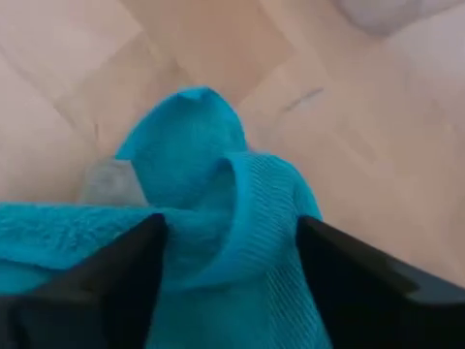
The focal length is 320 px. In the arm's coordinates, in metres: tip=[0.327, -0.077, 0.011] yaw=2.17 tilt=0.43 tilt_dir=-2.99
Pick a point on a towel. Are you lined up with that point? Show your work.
Towel: at (218, 184)
Spot straight below the gripper: (240, 229)
Gap right in the picture ≈ -0.006 m
Gap up in the picture ≈ 0.015 m
Picture right, in the arm's axes = (cos(yaw), sin(yaw)) = (cos(2.17), sin(2.17)) = (-0.564, 0.826)
Picture up, in the arm's axes = (-sin(yaw), cos(yaw)) = (-0.826, -0.564)
Move = gap right × picture right + gap up × picture up = -0.006 × (-0.564, 0.826) + 0.015 × (-0.826, -0.564) = (-0.009, -0.013) m
Target = tip + move = (0.327, -0.077) + (-0.009, -0.013) = (0.318, -0.090) m
Distance to move = √((-0.009)² + (-0.013)²) = 0.016 m
Lined up (within 0.02 m)? 0.016 < 0.02, so yes
